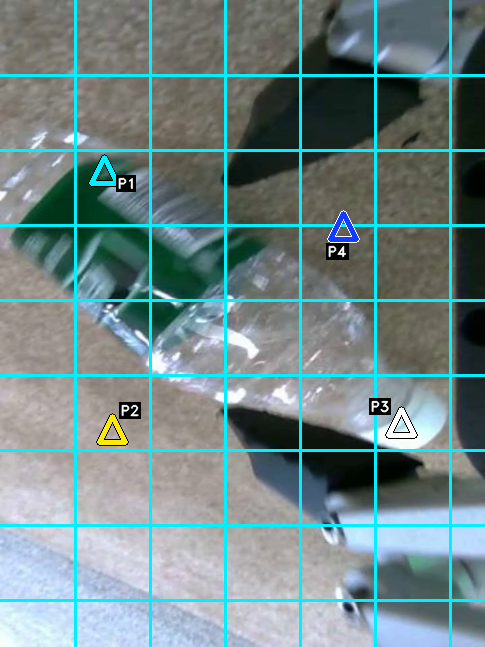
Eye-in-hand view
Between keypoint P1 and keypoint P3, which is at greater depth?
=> Of keypoint P1 and keypoint P3, the one farther from the camera is keypoint P3.
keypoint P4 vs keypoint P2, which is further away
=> Measured from the camera, the farther of keypoint P4 and keypoint P2 is keypoint P2.
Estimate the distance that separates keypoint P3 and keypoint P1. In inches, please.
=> As the crow flies, keypoint P3 to keypoint P1 is 5.8 inches.
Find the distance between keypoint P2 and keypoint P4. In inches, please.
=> Measured in 3D, the distance from keypoint P2 to keypoint P4 is 9.1 inches.
